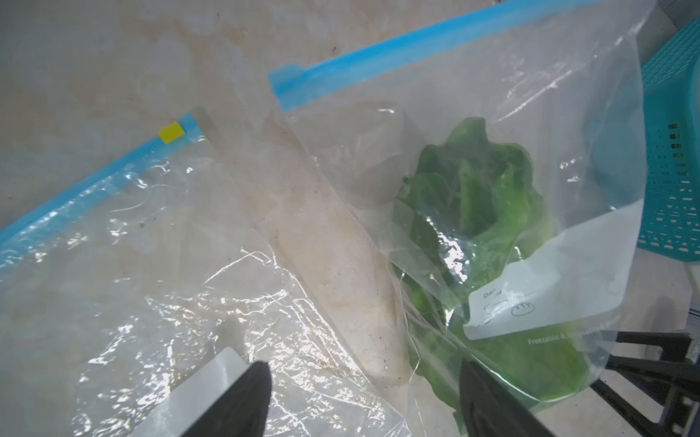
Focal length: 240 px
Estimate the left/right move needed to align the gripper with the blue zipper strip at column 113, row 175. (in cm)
About 15.7 cm to the left, I think.
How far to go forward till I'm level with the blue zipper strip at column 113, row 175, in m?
0.093 m more.
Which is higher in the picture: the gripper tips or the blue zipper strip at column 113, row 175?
In the picture, the blue zipper strip at column 113, row 175 appears higher than the gripper tips.
